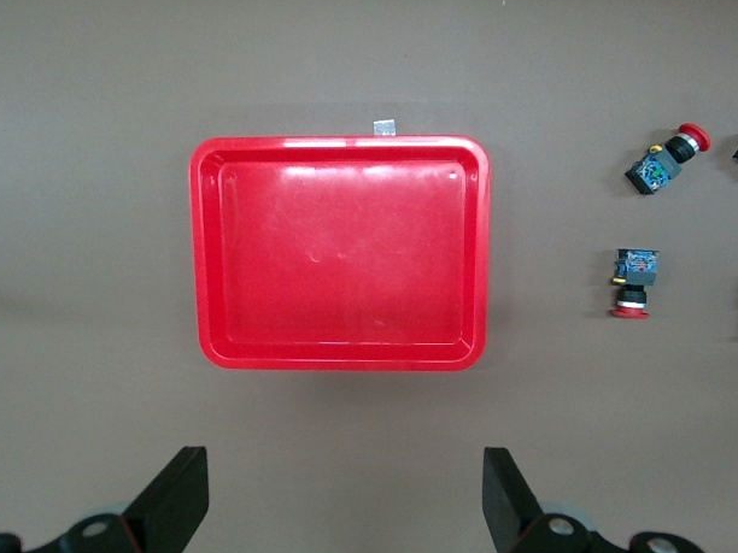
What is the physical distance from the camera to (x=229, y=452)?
594 mm

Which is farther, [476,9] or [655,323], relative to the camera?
[655,323]

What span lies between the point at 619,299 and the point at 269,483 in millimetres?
484

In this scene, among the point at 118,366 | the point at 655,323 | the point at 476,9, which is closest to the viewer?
the point at 476,9

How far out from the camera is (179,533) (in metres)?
0.129

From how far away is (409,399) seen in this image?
572mm

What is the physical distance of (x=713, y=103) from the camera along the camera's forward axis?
50.8 cm

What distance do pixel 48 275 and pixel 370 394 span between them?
16.57 inches

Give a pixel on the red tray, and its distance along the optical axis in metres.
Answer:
(337, 145), 0.510 metres

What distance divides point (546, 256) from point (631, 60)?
0.756 ft

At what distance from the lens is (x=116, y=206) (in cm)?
55.8

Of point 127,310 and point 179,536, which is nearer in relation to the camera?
point 179,536

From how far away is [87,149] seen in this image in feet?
1.805

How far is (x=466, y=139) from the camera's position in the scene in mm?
500

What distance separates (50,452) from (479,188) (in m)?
0.634

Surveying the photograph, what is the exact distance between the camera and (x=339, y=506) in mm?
597

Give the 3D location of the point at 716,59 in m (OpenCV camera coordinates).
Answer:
(0.379, -0.236, 0.502)

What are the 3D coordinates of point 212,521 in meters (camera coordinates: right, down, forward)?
(-0.205, 0.322, 0.609)
